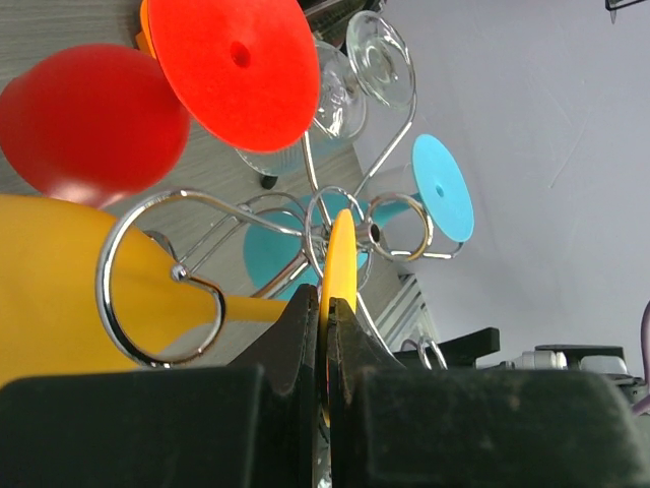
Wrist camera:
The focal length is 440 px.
> What depth does the camera see the point at (600, 176) at?
A: 15.1 cm
B: 66.9 cm
C: 31.8 cm
B
> Checking: how far is the point at (463, 70) from my camera right now?
A: 70.7 cm
B: 33.0 cm
A
> need distance the point at (553, 57) to the point at (293, 28)
A: 60.5 cm
B: 123.8 cm
A
> is the point at (390, 50) more distant from the lens than the point at (293, 28)
A: No
B: Yes
B
> Hey, which is nearer the camera, the point at (439, 168) or the point at (603, 71)?
A: the point at (439, 168)
B: the point at (603, 71)
A
> Estimate the real-world distance between the point at (439, 168) and the point at (603, 71).
A: 11.7 cm
B: 48.7 cm
C: 23.9 cm
B
> Is the point at (553, 57) out past 40 cm from the camera?
A: Yes
B: No
A
